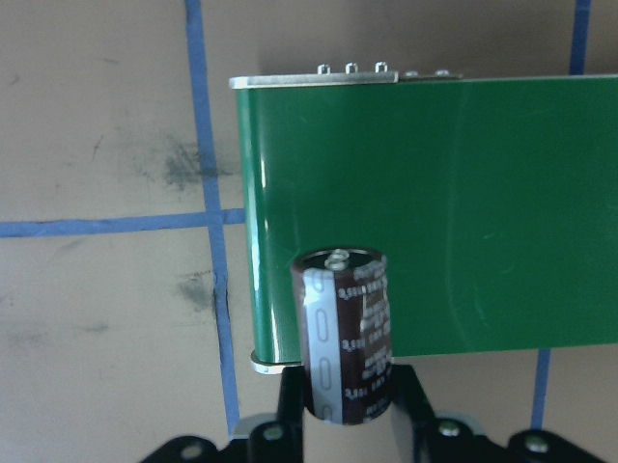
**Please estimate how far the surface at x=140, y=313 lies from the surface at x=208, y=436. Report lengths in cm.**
about 11.4 cm

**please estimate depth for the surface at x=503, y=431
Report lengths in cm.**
about 36.2 cm

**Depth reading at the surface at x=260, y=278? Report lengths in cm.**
about 24.7 cm

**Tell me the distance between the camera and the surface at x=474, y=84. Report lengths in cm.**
about 22.5 cm

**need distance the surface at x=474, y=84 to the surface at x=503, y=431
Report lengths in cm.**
about 28.3 cm

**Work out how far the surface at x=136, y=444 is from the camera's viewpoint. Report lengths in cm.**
about 34.9 cm

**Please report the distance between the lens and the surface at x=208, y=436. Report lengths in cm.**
about 35.0 cm

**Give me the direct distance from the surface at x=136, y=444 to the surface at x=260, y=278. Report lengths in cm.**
about 20.5 cm

